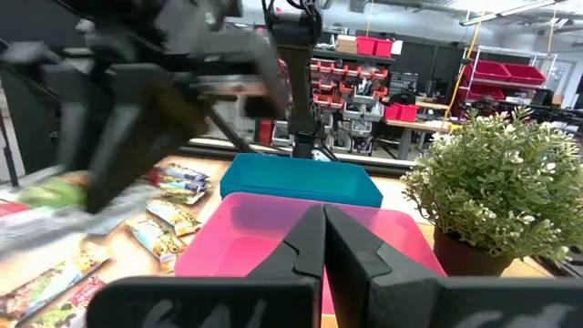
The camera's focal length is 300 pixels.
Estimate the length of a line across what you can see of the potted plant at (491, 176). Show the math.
True size ~ 14.8 cm
Opposite edges: (491, 116), (491, 255)
Size in the image = 255 - 116 = 139 px
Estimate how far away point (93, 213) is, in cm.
14.6
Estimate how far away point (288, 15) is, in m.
0.455
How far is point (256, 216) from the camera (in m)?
0.438
